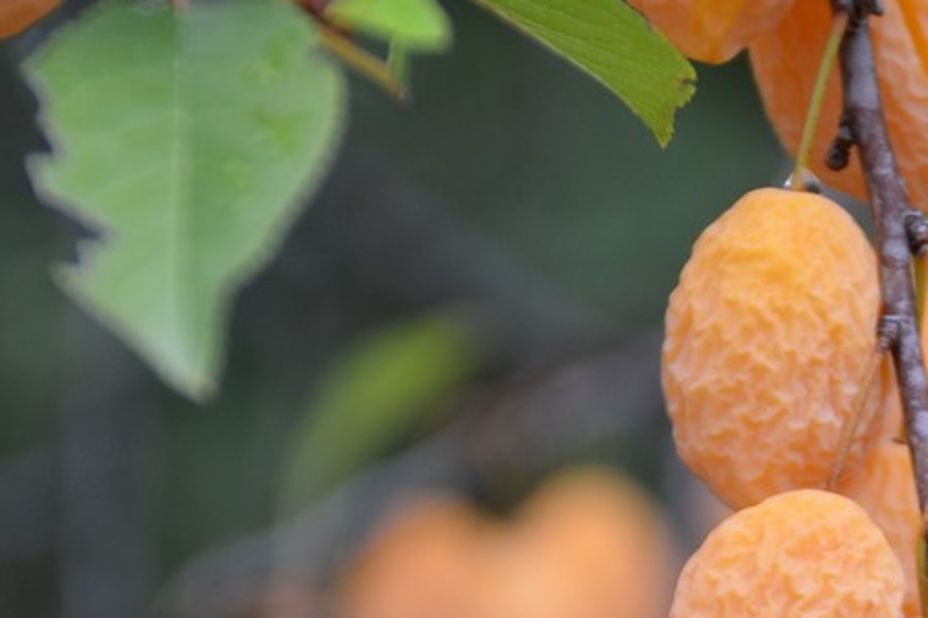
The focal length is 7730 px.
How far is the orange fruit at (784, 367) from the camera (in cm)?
65.9
